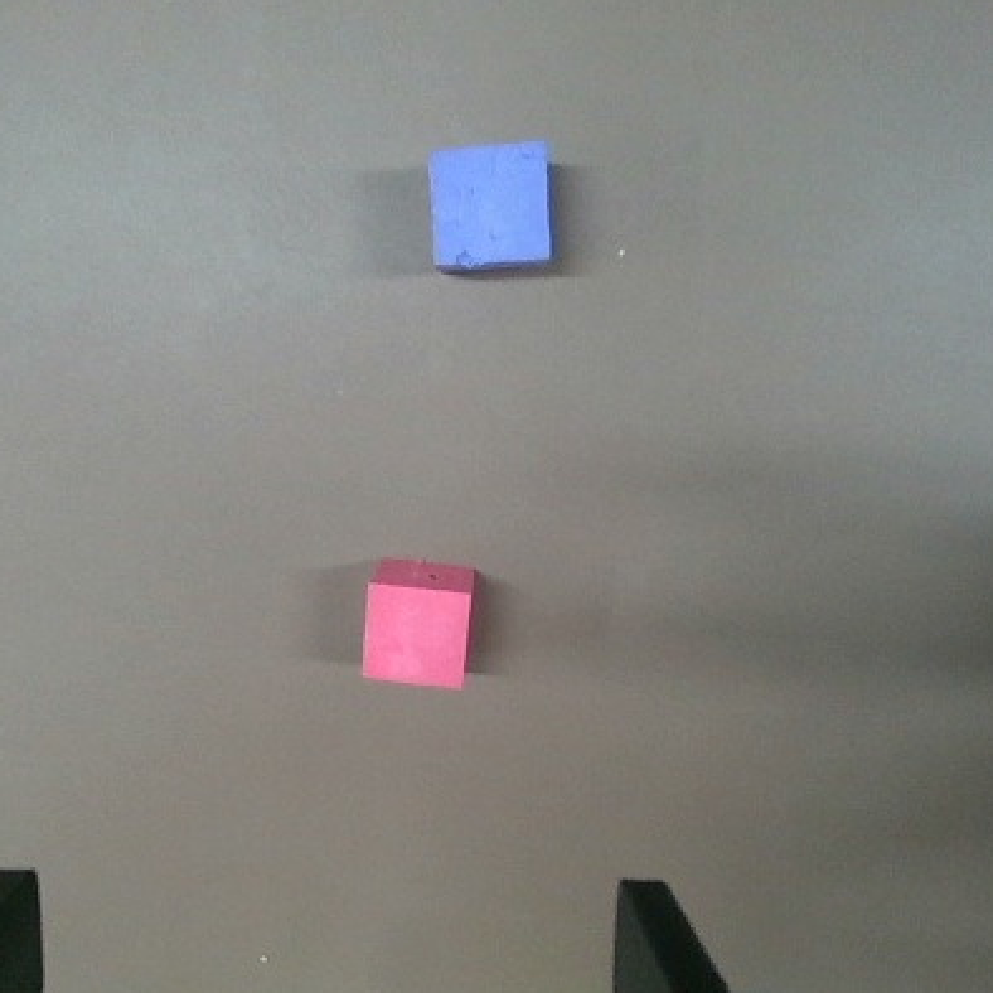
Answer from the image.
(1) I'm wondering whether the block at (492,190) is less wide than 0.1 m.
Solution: yes
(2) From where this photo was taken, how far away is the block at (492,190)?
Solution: about 503 mm
